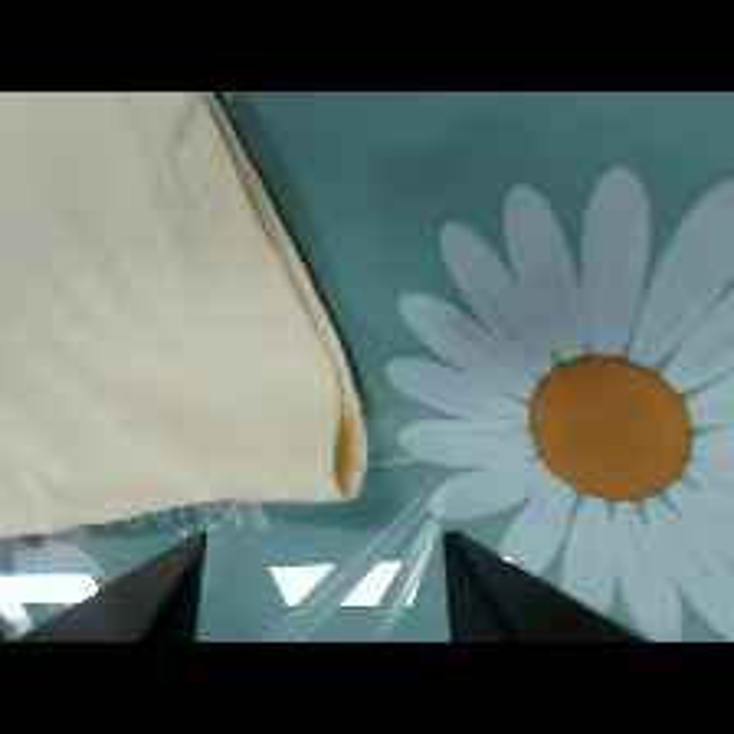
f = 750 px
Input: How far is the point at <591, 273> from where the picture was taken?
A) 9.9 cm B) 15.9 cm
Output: B
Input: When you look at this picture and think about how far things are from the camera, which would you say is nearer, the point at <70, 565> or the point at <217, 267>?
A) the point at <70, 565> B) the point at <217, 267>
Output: B
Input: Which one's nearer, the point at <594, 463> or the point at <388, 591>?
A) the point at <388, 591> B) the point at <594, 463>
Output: B
